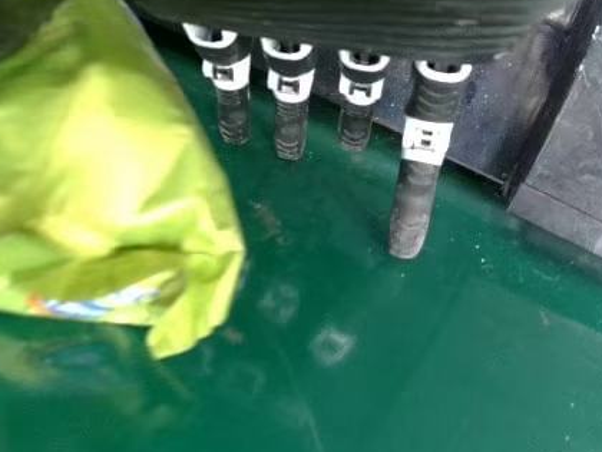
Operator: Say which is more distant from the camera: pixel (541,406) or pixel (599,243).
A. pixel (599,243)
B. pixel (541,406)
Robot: A
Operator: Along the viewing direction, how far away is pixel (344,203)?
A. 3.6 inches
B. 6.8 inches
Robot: B
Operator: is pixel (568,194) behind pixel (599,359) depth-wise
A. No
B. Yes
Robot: B
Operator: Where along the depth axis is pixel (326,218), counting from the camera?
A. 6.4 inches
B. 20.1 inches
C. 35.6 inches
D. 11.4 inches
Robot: A
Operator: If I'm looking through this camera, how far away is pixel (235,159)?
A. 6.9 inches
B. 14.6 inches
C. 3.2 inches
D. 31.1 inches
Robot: A
